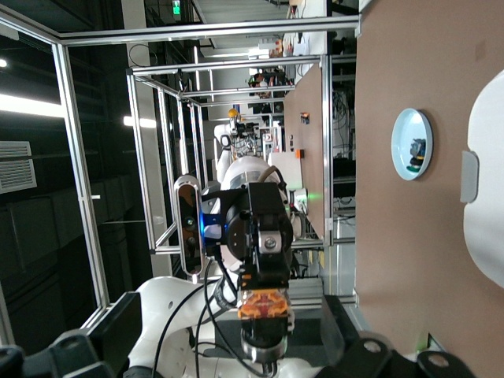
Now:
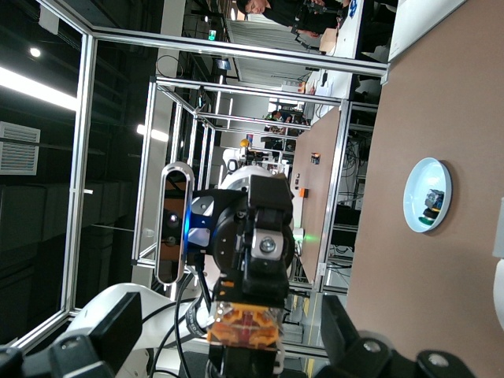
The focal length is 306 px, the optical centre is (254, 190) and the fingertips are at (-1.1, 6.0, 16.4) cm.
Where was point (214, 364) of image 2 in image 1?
[246, 331]
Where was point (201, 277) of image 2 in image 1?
[221, 265]
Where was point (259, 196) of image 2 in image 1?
[258, 205]
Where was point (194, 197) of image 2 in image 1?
[203, 201]
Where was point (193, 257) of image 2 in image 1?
[211, 249]
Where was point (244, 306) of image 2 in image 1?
[260, 291]
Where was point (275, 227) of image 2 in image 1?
[273, 227]
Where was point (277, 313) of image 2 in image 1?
[284, 291]
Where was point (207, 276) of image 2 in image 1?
[225, 261]
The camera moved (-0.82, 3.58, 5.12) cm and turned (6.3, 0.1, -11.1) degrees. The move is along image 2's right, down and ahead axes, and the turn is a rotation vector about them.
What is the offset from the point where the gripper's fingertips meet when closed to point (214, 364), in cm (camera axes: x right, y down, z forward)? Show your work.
Same point in image 1: (246, 331)
Lens distortion: small
Corrected for the turn = (246, 331) rotated by (-6.3, -0.1, 11.1) degrees = (213, 369)
Shift in y = 369 - 364 = 5 px, too small to triangulate
Depth by eye ≈ 15.2 cm
Right of the camera = (x - centre x) × depth / focal length = (214 - 254) × 15.2 / 306 = -2.0 cm
Down from the camera = (y - centre y) × depth / focal length = (364 - 190) × 15.2 / 306 = 8.6 cm
From the fingertips = (right, down, depth) - fingertips = (-2.0, 8.6, 15.2) - (-1.1, 6.0, 16.4) = (-0.9, 2.6, -1.2) cm
Between the fingers? no
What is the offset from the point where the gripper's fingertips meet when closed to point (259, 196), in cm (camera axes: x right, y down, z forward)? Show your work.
Same point in image 1: (258, 205)
Lens distortion: small
Corrected for the turn = (258, 205) rotated by (-6.3, -0.1, 11.1) degrees = (251, 239)
Shift in y = 239 - 196 = 43 px
Pixels from centre = 239 - 190 = 49 px
Depth = (focal length × move down - pixels from centre × move ahead) / shift = (306 × 3.58 - 49 × 5.12) / 43 = (1095.48 - 250.88) / 43 = 844.6 / 43 = 19.6 cm
Right of the camera = (x - centre x) × depth / focal length = (259 - 254) × 19.6 / 306 = 0.3 cm
Down from the camera = (y - centre y) × depth / focal length = (196 - 190) × 19.6 / 306 = 0.4 cm
From the fingertips = (right, down, depth) - fingertips = (0.3, 0.4, 19.6) - (-1.1, 6.0, 16.4) = (1.4, -5.6, 3.2) cm
Between the fingers? no
